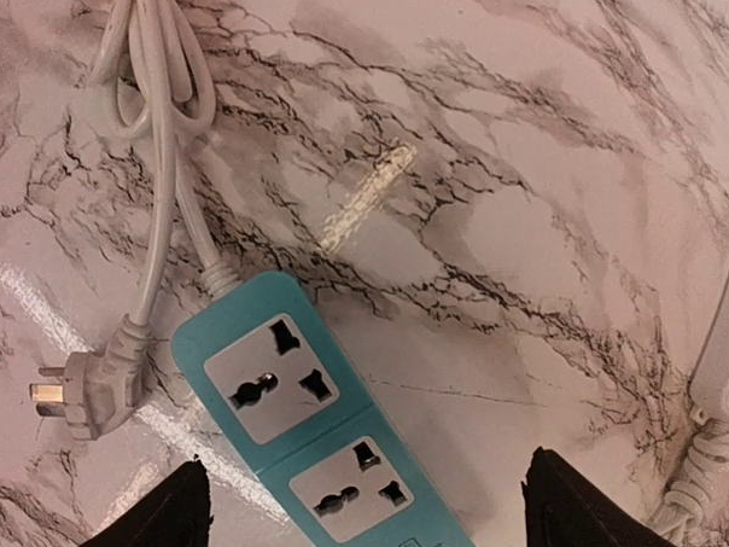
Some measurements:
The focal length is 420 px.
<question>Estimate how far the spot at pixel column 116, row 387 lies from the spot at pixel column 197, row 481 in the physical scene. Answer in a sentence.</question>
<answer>The 3D distance between the spot at pixel column 197, row 481 and the spot at pixel column 116, row 387 comes to 2.4 inches.</answer>
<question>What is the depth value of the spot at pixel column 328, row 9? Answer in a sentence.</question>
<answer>The z-distance from the camera to the spot at pixel column 328, row 9 is 6.4 inches.</answer>
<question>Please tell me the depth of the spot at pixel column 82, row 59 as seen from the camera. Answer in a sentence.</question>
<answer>In camera coordinates, the spot at pixel column 82, row 59 has a depth of 5.7 inches.</answer>
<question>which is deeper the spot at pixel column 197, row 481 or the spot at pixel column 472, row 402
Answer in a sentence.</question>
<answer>Looking at the spot at pixel column 197, row 481 and the spot at pixel column 472, row 402, the one further back is the spot at pixel column 472, row 402.</answer>
